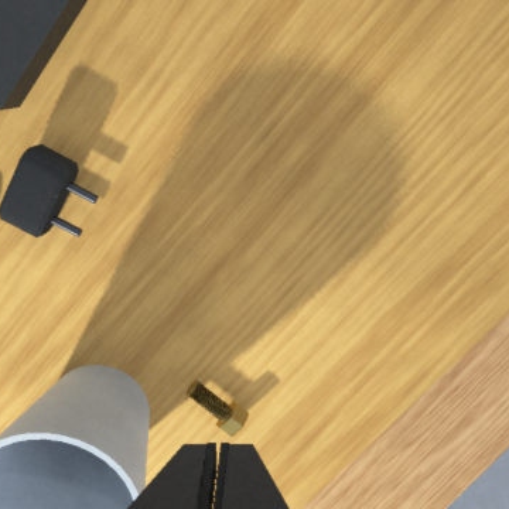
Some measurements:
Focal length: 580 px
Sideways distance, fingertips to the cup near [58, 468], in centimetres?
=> That's 9.9 centimetres left.
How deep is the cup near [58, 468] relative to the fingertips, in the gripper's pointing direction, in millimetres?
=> The cup near [58, 468]: 156 millimetres.
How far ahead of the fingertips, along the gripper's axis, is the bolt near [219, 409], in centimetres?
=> 16.8 centimetres or so.
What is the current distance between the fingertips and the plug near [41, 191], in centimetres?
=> 18.3 centimetres, roughly.
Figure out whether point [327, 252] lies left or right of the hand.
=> Right, I think.
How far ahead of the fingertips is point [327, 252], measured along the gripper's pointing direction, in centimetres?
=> Around 17.9 centimetres forward.
